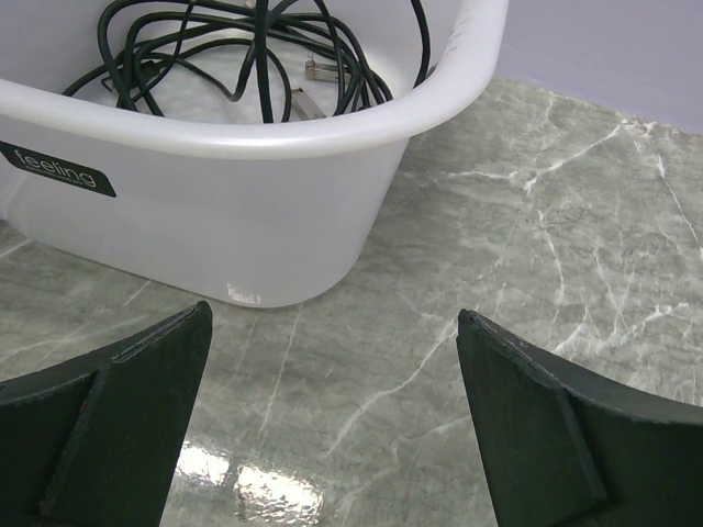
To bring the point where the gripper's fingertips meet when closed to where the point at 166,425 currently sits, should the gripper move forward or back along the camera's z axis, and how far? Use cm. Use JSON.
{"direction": "back", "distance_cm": 3.5}

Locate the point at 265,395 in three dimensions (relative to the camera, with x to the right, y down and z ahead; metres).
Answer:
(-0.044, 0.067, 0.223)

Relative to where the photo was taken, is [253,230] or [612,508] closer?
[612,508]

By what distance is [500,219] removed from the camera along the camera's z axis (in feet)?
1.051

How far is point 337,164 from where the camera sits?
14.3 centimetres

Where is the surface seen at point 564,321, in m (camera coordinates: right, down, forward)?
(0.138, 0.035, 0.276)

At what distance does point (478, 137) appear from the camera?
14.69 inches

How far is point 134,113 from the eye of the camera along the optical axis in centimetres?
12.1

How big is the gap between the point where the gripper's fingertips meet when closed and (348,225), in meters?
0.058

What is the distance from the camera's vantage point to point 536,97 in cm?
42.3

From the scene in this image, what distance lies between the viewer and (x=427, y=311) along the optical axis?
26.6cm

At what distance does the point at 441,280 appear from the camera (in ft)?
0.920

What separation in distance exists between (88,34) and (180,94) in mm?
71

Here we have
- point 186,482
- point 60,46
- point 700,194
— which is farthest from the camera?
point 700,194

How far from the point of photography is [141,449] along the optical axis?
0.332 feet

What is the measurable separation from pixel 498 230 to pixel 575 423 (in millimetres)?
258

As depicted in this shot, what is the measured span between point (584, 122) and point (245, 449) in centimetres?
41.3

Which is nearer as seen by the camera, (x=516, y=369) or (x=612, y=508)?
(x=612, y=508)

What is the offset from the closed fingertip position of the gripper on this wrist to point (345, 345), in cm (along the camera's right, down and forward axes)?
(0.3, 2.7, 9.6)

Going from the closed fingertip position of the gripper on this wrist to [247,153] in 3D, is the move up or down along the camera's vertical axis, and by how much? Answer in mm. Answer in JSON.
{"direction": "up", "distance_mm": 48}

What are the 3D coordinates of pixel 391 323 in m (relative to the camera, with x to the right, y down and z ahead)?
(0.025, 0.034, 0.258)

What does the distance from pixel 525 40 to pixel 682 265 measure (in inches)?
9.74

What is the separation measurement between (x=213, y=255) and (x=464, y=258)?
0.171 metres

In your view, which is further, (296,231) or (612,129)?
(612,129)

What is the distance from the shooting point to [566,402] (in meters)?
0.074

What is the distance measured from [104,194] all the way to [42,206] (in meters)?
0.053

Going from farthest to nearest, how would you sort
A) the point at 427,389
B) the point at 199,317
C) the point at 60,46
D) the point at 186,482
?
1. the point at 60,46
2. the point at 427,389
3. the point at 186,482
4. the point at 199,317
